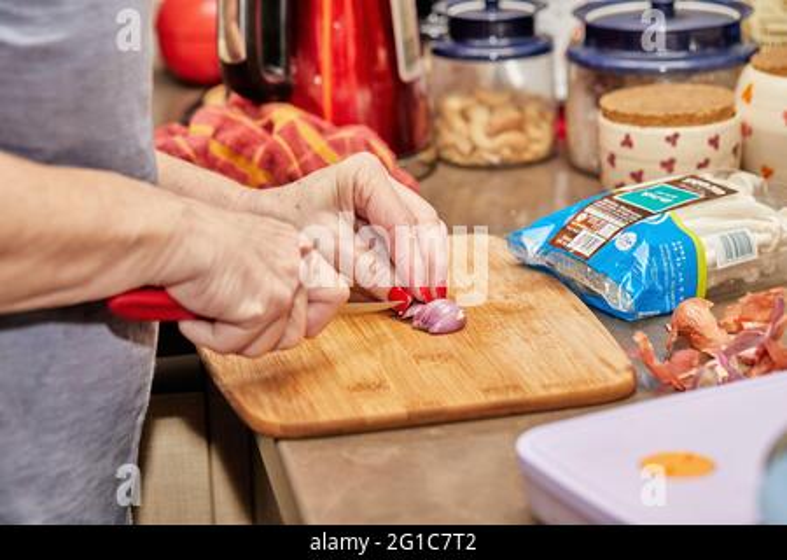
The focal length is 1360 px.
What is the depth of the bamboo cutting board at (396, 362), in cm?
97.4
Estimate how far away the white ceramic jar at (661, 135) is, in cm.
138.0
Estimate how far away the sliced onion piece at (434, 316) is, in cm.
104.2
